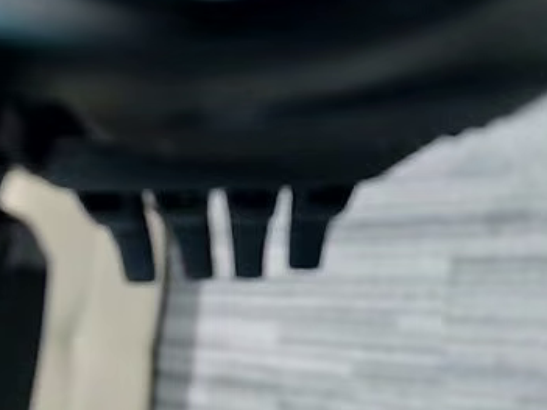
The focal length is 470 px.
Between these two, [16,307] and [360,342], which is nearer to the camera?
[16,307]

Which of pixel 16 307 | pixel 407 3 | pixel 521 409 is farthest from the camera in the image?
pixel 521 409

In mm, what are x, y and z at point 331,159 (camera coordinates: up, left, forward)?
(7, -9, 76)

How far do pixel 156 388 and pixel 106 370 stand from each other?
6.25 inches

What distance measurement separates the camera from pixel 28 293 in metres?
0.075

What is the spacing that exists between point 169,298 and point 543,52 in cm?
81.7

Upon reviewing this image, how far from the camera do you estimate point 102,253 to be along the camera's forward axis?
696mm

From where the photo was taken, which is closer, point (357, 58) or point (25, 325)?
point (357, 58)

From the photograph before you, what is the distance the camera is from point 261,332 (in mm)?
751

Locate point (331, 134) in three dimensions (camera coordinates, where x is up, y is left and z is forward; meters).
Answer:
(0.009, -0.008, 0.068)

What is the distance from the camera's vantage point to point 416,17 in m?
0.053

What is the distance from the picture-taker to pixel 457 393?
605 mm

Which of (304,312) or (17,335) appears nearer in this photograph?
(17,335)

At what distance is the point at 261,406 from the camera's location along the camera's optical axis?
0.724 meters

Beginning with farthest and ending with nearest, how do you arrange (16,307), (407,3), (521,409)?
(521,409) → (16,307) → (407,3)

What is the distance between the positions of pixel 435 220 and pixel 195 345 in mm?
438

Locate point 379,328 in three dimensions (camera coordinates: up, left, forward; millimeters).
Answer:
(-178, -152, 669)

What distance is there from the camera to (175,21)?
0.159 ft

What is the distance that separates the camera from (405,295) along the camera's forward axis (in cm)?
66.3

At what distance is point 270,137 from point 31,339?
2.15 inches

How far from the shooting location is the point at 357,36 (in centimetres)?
5.3

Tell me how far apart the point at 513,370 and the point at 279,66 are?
64.8cm

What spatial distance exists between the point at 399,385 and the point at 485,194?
11.08 inches
